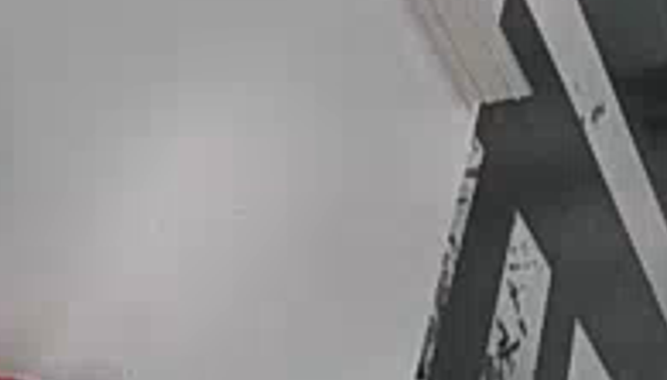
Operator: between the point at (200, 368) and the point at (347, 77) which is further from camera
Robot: point at (347, 77)
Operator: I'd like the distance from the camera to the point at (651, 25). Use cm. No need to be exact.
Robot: 497
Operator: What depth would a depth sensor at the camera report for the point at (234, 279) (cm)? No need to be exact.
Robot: 34
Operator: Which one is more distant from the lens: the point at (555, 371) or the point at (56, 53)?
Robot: point at (555, 371)
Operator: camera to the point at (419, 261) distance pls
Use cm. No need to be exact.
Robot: 50
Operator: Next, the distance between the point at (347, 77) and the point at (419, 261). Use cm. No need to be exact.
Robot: 13
